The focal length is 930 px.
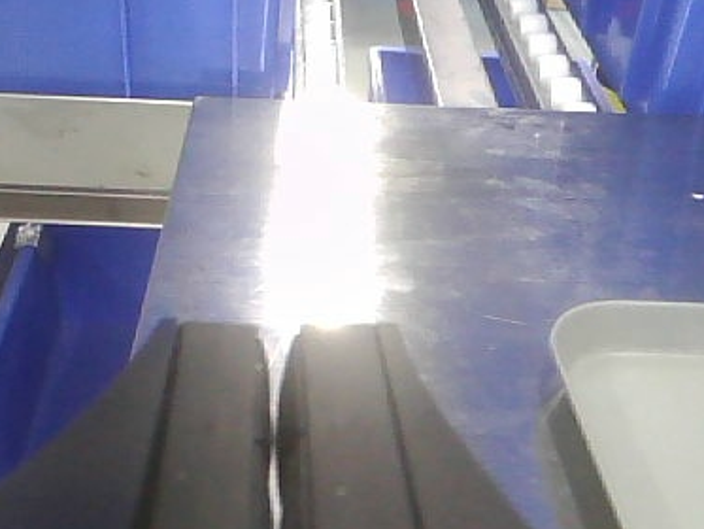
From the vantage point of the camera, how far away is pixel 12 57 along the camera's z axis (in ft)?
1.745

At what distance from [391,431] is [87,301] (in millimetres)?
1072

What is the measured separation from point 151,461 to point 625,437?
0.262 m

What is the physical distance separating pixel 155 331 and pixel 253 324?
0.805 ft

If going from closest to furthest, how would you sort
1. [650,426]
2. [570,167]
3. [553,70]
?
[650,426] < [570,167] < [553,70]

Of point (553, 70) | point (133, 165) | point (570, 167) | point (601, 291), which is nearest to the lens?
point (601, 291)

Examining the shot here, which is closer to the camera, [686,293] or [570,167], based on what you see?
[686,293]

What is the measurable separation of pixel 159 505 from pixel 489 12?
2.371 feet

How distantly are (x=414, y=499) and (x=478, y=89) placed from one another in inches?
20.36

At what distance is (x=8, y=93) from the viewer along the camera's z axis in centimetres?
53.9

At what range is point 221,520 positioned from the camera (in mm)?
83

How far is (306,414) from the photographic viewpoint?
0.099m

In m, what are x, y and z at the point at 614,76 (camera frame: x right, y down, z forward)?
(0.166, -0.120, 0.608)

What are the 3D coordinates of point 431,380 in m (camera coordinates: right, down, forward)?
(0.028, 0.041, 0.344)

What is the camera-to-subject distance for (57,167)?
0.576m

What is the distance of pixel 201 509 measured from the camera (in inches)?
3.33

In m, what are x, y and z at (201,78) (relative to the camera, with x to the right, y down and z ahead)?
(-0.090, -0.111, 0.548)

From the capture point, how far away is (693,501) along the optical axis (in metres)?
0.304

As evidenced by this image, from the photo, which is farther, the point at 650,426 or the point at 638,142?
the point at 638,142

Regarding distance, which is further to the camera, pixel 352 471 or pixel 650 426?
pixel 650 426

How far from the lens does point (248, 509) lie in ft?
0.281

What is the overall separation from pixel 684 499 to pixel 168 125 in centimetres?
36.3

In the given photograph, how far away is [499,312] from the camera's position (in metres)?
0.382
